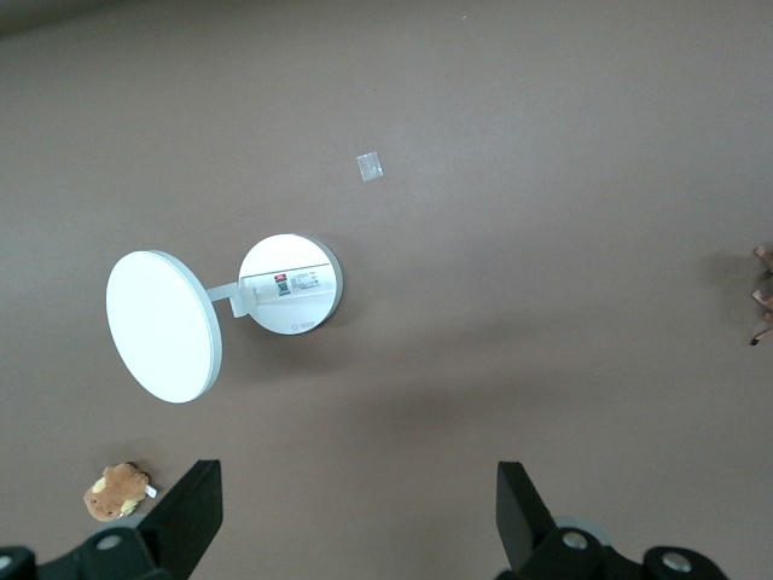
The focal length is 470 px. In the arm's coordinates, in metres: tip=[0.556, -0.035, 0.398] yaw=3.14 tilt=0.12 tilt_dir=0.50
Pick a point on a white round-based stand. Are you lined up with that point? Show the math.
White round-based stand: pixel (162, 320)
Spot straight below the gripper: (418, 297)
Error right in the image ≈ -0.174 m
Error up in the image ≈ 0.022 m (measured in the arm's xy plane; from this camera angle, the point appears below the landing spot)
Image right, in the arm's axes = (cos(yaw), sin(yaw)) = (cos(3.14), sin(3.14)) = (-1.000, 0.002)
Image up, in the arm's axes = (-sin(yaw), cos(yaw)) = (-0.002, -1.000)
Move = error right * image right + error up * image up = -0.174 * (-1.000, 0.002) + 0.022 * (-0.002, -1.000) = (0.174, -0.022) m
Target = tip + move = (0.556, -0.035) + (0.174, -0.022) = (0.730, -0.057) m
Length of the move = sqrt(0.174^2 + (-0.022)^2) = 0.175 m
Lined up (within 0.02 m)? 0.175 >= 0.02, so no
